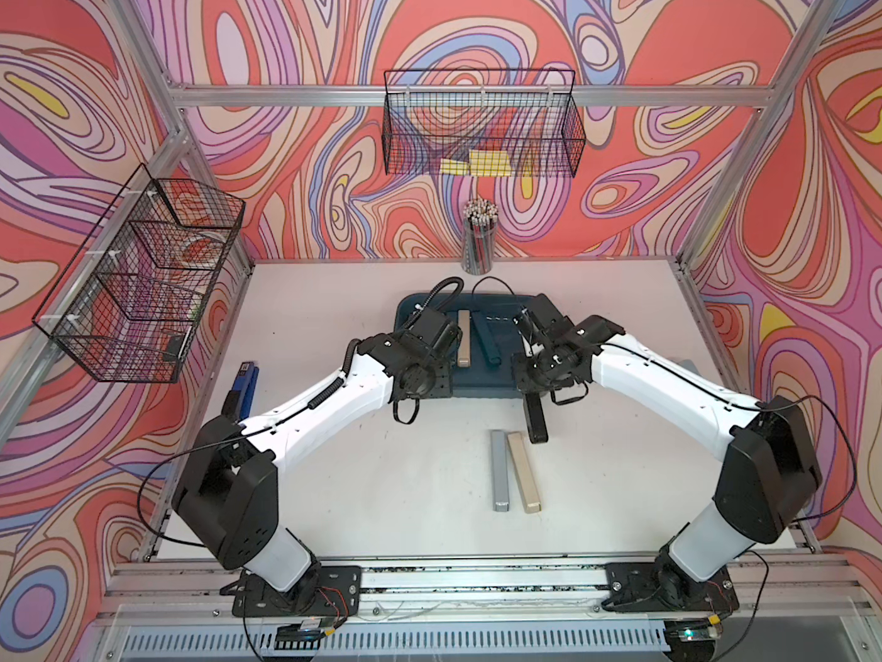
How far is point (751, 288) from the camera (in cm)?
100.4
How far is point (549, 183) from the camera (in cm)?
109.8
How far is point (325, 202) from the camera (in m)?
1.132
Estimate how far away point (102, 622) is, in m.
0.727
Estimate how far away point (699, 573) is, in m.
0.614
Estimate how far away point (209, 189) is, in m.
0.844
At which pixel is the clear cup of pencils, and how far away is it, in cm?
(479, 233), 109.3 cm
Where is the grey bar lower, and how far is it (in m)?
(499, 440), 0.878 m
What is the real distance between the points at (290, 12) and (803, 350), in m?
1.119
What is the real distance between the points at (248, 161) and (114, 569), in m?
0.815
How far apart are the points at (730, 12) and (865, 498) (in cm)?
85.0
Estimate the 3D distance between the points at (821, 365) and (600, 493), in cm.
45.0
